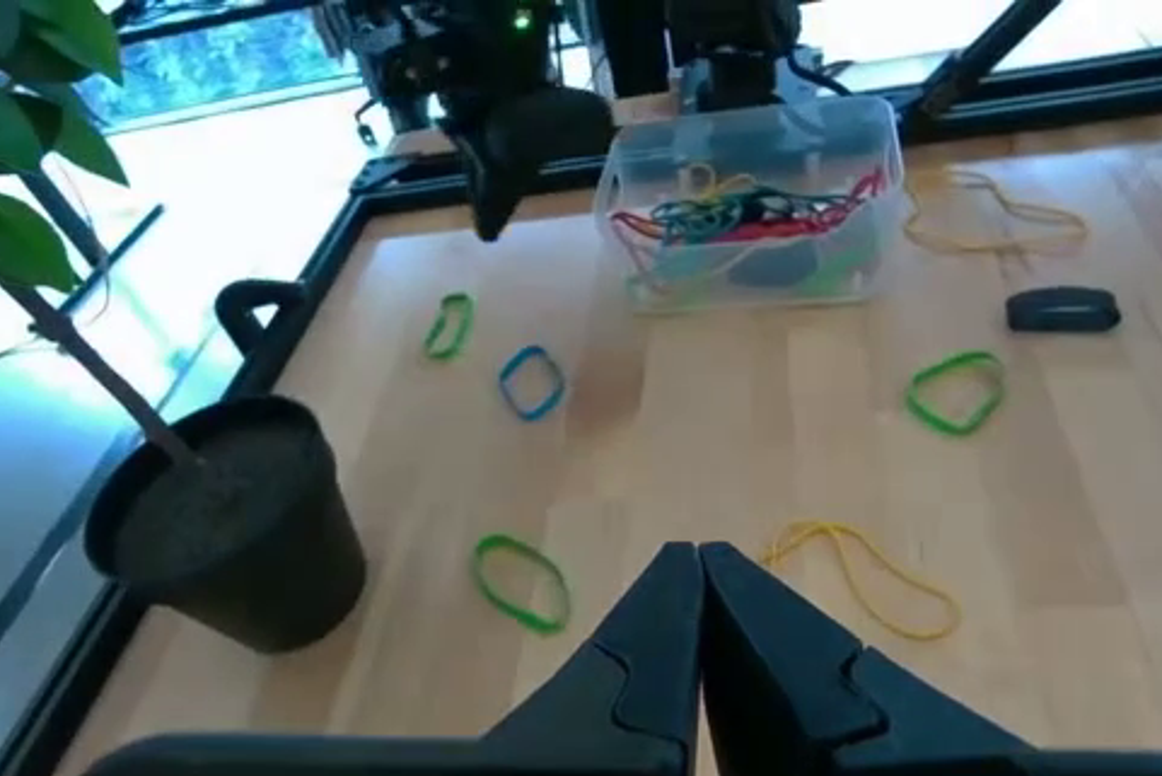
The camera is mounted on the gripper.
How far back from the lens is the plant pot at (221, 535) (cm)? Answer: roughly 37.4cm
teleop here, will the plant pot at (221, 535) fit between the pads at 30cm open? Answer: yes
